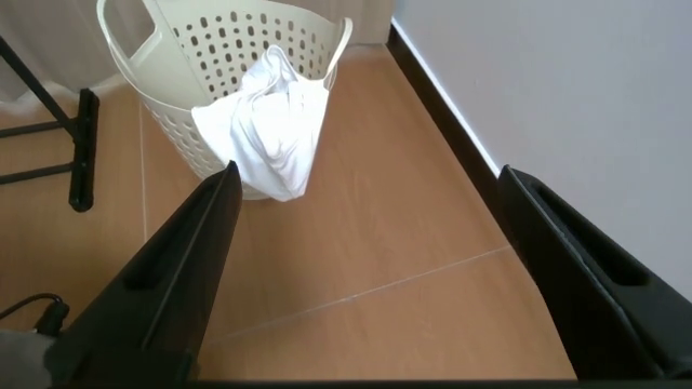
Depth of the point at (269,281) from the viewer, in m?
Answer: 0.773 meters.
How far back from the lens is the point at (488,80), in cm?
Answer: 82.9 centimeters.
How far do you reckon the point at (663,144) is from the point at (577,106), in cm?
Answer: 15.1 centimeters.
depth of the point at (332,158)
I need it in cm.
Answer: 97.4 centimeters.
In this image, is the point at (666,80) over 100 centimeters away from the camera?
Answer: No.
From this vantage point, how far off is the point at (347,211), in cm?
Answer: 88.5 centimeters.
